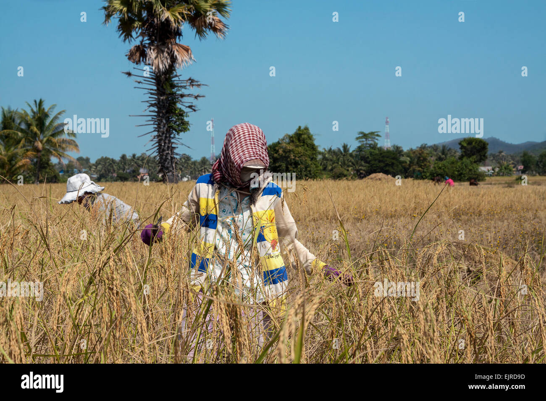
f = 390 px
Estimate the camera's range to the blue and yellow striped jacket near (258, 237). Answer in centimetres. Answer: 181.9 cm.
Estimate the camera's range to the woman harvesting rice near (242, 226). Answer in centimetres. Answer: 187.1 cm.
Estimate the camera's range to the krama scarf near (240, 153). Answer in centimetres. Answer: 175.8 cm.
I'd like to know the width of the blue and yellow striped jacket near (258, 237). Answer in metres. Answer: 0.529 m.
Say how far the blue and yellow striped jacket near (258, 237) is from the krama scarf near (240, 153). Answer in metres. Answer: 0.393 m.
